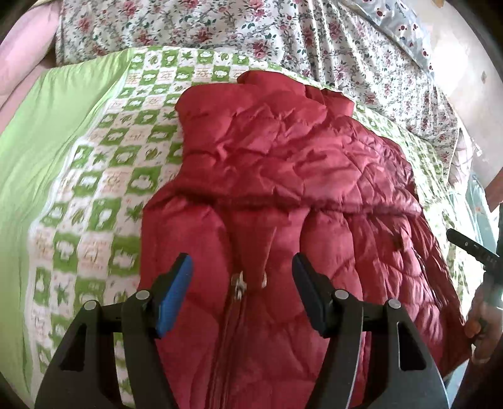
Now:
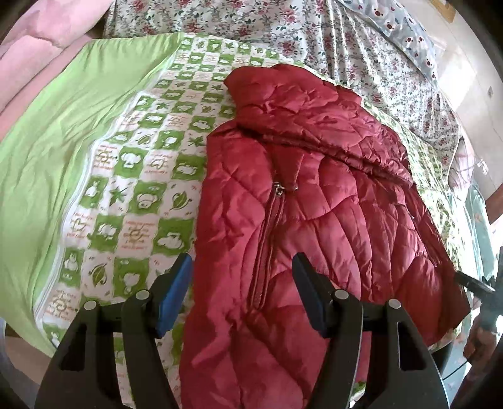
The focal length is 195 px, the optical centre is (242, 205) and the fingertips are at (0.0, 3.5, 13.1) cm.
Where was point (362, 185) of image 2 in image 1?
[360, 238]
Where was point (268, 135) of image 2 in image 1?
[225, 199]
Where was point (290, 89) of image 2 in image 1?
[256, 116]
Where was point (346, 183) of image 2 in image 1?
[340, 247]
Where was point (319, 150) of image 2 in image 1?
[301, 205]
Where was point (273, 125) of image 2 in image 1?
[229, 186]
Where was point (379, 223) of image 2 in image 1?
[379, 287]
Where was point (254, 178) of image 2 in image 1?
[204, 275]
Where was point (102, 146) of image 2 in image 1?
[38, 231]
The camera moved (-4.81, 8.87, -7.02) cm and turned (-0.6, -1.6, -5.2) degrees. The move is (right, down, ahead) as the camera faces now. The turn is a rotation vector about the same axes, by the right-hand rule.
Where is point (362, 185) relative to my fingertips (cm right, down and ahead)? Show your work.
Match in image 1: (360, 238)
Lens distortion: too large to triangulate
Depth by eye ≈ 28.4 cm
Right of the camera ≈ 20.4 cm
Down from the camera ≈ -3.5 cm
Offset = (right, down, depth) − fingertips = (20.4, -3.5, 28.4) − (0.0, 3.5, 13.1) = (20.4, -7.0, 15.3) cm
Between the fingers? no
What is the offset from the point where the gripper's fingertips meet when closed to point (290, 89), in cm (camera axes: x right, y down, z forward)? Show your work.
Match in image 1: (256, 116)
Lens distortion: too large to triangulate
Depth by eye ≈ 26.3 cm
Right of the camera ≈ 7.6 cm
Down from the camera ≈ -18.4 cm
Offset = (right, down, depth) − fingertips = (7.6, -18.4, 26.3) − (0.0, 3.5, 13.1) = (7.6, -21.9, 13.2) cm
Between the fingers? no
